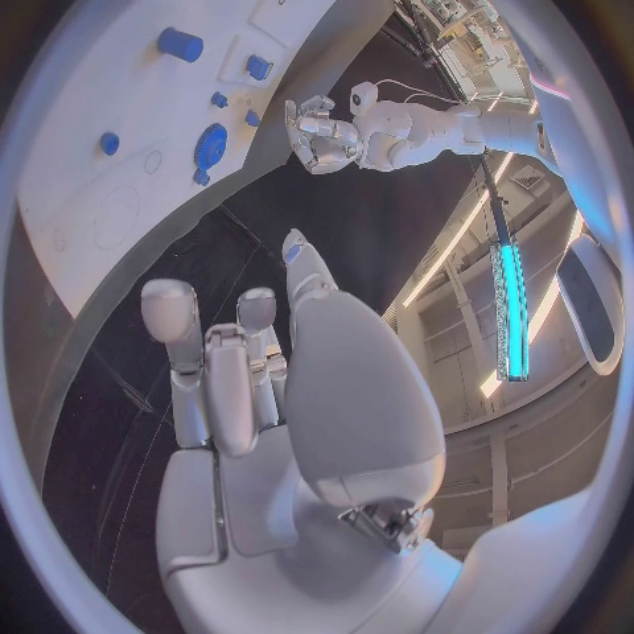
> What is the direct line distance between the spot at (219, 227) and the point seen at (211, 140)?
0.600 meters
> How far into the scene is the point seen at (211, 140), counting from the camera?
0.178 meters
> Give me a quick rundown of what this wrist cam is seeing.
A pale robot hand with jointed fingers fills the lower part of a round fisheye view, with another robot arm and silvery hand at the top. A white surface at upper left holds several blue parts. The background has a dark floor, bright strip lights and a glowing cyan light bar.
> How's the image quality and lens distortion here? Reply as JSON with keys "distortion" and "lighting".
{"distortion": "strong fisheye", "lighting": "indoor, with bright strip lights"}
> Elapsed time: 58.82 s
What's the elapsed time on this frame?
58.82 s
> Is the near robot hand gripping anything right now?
No, it looks empty.
